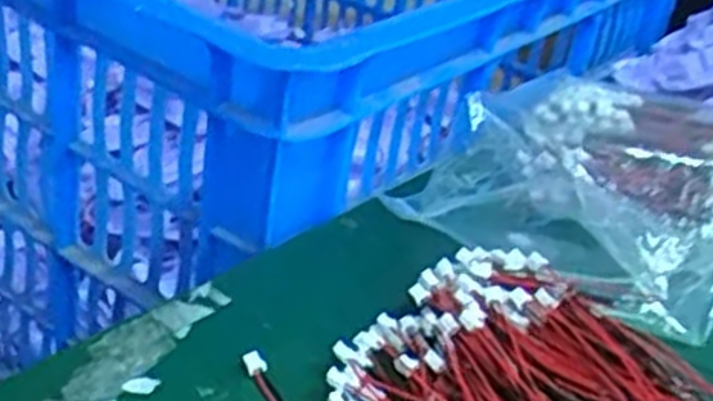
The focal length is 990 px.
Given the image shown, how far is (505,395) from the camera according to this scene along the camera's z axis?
0.32 meters

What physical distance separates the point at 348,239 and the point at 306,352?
84 mm

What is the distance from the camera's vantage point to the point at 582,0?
0.56 meters

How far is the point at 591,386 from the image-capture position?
0.32 meters

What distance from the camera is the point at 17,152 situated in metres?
0.50

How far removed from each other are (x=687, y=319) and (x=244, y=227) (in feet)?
0.59

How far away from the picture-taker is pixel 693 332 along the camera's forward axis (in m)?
0.37

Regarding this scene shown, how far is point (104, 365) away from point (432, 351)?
109 millimetres

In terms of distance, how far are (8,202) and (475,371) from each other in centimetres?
30.4

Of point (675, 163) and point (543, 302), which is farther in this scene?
point (675, 163)

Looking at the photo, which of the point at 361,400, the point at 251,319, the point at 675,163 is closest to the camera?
the point at 361,400

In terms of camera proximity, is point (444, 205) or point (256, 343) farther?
point (444, 205)

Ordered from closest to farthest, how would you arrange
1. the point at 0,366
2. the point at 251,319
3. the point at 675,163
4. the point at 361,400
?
the point at 361,400 < the point at 251,319 < the point at 675,163 < the point at 0,366

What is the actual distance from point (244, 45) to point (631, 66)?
1.041 ft

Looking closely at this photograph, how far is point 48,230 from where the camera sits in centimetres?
50.7

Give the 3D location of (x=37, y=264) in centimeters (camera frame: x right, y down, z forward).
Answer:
(-17.4, 3.5, 53.5)

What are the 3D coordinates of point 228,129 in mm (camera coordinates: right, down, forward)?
(-52, -29, 402)

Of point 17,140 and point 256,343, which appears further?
point 17,140

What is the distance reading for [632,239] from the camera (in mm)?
403

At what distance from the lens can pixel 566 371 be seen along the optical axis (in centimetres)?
32.3

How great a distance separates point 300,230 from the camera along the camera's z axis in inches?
16.35

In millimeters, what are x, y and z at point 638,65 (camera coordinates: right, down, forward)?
(169, -81, 605)

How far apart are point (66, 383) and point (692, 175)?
0.873 feet
